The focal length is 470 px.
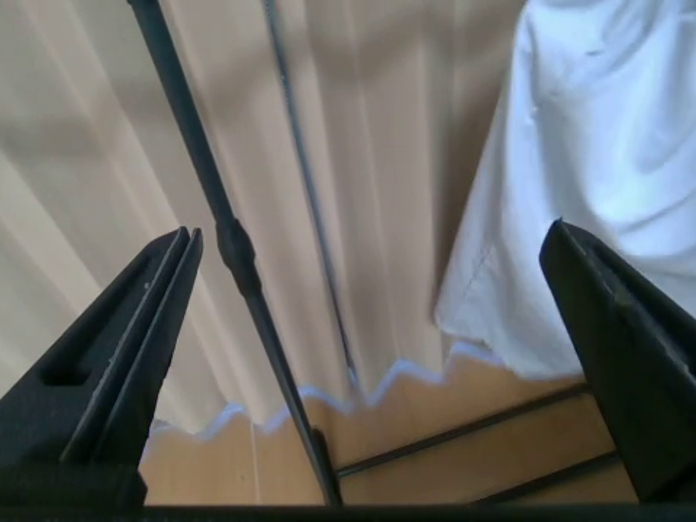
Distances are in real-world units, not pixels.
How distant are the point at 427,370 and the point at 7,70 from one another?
3.369ft

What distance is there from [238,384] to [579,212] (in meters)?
0.789

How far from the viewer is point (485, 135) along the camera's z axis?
30.20 inches

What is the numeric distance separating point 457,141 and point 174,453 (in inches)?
39.23

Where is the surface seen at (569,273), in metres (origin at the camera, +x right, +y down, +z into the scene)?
(0.069, 0.004, 0.149)

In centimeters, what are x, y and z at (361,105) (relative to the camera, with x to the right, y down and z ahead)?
(1.9, -23.0, 70.0)

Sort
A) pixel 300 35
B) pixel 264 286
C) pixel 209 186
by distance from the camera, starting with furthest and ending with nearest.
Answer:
pixel 264 286, pixel 300 35, pixel 209 186

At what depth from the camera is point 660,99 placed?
42.6 centimetres

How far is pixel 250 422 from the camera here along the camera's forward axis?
120.1 centimetres

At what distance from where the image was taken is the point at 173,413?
3.652 ft

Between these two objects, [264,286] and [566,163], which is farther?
[264,286]

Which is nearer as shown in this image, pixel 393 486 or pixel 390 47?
pixel 390 47

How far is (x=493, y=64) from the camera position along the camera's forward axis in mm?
688

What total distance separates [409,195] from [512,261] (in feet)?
0.770

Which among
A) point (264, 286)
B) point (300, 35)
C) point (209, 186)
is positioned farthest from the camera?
point (264, 286)

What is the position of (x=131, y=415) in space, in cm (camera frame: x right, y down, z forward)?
(-5.0, 3.6, 10.8)

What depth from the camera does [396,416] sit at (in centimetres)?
116.8

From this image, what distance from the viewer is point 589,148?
0.491 m

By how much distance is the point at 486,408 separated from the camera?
45.47 inches

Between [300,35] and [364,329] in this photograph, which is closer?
[300,35]

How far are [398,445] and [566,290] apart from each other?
1056mm

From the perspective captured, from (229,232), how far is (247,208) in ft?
1.142

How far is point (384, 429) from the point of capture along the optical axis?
114.9cm
